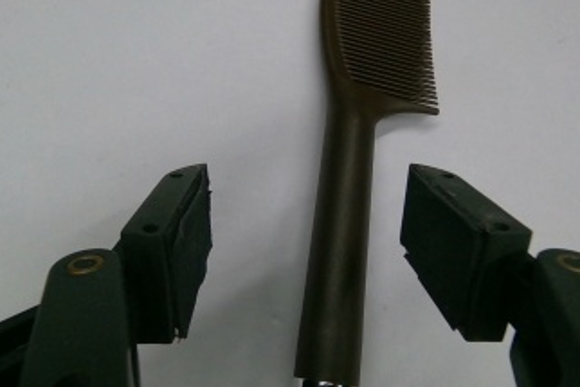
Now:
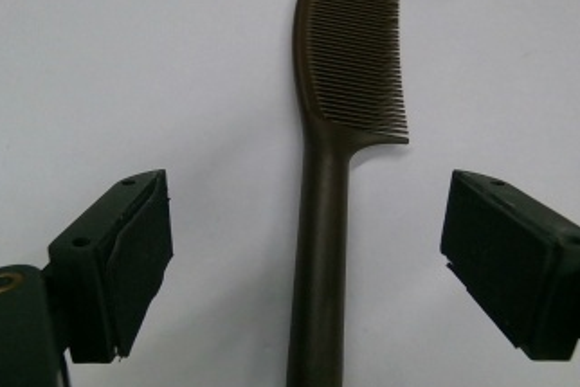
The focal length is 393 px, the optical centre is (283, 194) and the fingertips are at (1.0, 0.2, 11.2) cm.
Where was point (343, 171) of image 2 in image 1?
[369, 134]
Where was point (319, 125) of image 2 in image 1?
[346, 85]
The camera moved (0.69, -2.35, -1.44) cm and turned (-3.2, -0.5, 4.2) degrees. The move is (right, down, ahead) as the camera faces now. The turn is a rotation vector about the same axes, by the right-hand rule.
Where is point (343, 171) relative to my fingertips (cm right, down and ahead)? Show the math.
Same point in image 1: (369, 134)
Lens distortion: small
With the camera's turn undone = (369, 134) rotated by (3.2, 0.5, -4.2) degrees = (368, 105)
Disparity in y = 105 − 171 = -66 px
Pixels from centre = 105 − 194 = -89 px
Depth = (focal length × move down − pixels from centre × move ahead) / disparity = (393 × (-2.35) − (-89) × (-1.44)) / (-66) = (-923.55 − 128.16) / (-66) = -1051.71 / (-66) = 15.9 cm
Right of the camera = (x − centre x) × depth / focal length = (343 − 283) × 15.9 / 393 = 2.4 cm
Down from the camera = (y − centre y) × depth / focal length = (171 − 194) × 15.9 / 393 = -0.9 cm
Offset = (right, down, depth) − fingertips = (2.4, -0.9, 15.9) − (1.0, 0.2, 11.2) = (1.4, -1.1, 4.7) cm
Between the fingers? no
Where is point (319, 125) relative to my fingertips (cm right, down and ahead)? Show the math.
Same point in image 1: (346, 85)
Lens distortion: small
With the camera's turn undone = (346, 85) rotated by (3.2, 0.5, -4.2) degrees = (342, 56)
Disparity in y = 56 − 125 = -69 px
Pixels from centre = 56 − 194 = -138 px
Depth = (focal length × move down − pixels from centre × move ahead) / disparity = (393 × (-2.35) − (-138) × (-1.44)) / (-69) = (-923.55 − 198.72) / (-69) = -1122.27 / (-69) = 16.3 cm
Right of the camera = (x − centre x) × depth / focal length = (319 − 283) × 16.3 / 393 = 1.5 cm
Down from the camera = (y − centre y) × depth / focal length = (125 − 194) × 16.3 / 393 = -2.9 cm
Offset = (right, down, depth) − fingertips = (1.5, -2.9, 16.3) − (1.0, 0.2, 11.2) = (0.5, -3.1, 5.1) cm
Between the fingers? no
